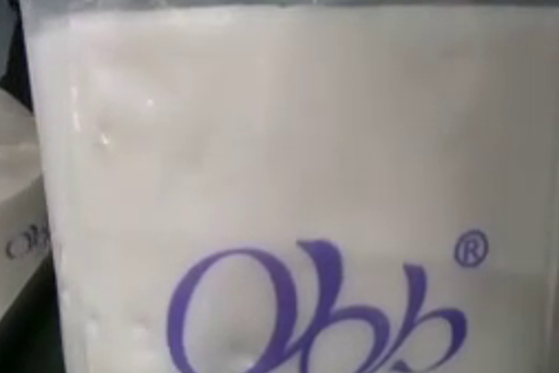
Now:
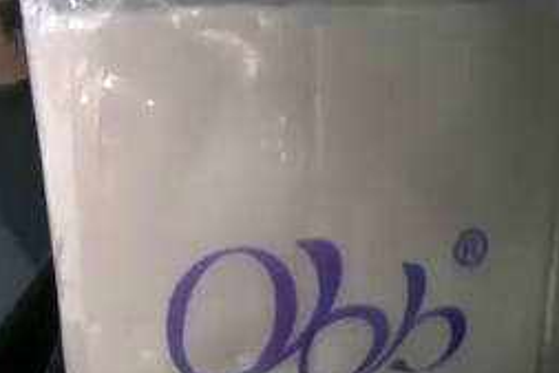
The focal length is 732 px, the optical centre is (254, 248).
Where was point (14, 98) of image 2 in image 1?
out of view
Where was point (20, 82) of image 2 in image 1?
out of view
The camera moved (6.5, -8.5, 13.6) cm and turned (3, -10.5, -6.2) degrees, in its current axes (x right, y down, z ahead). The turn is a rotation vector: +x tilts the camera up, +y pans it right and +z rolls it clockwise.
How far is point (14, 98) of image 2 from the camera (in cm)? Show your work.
Match in image 1: out of view, so can't triangulate
Depth by eye ≈ 60.7 cm
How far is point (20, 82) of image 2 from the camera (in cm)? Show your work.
Match in image 1: out of view, so can't triangulate
Depth by eye ≈ 62.0 cm
